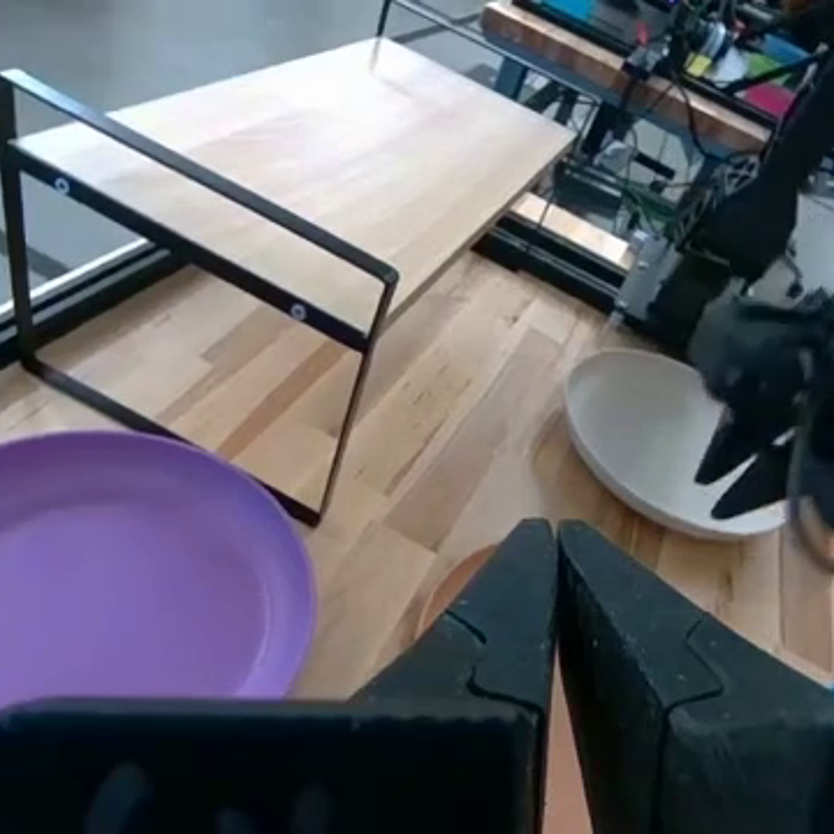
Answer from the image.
how far r the fingers from the purple plate located at (79, 568)
a) 0.518 m b) 0.333 m

b) 0.333 m

